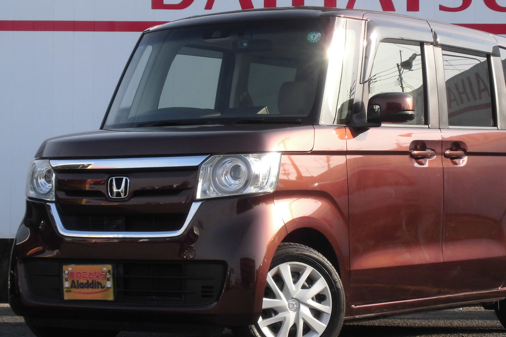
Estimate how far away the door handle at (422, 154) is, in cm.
817.3
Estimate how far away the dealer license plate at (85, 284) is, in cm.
740.4
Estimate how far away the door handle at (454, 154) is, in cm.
846.6
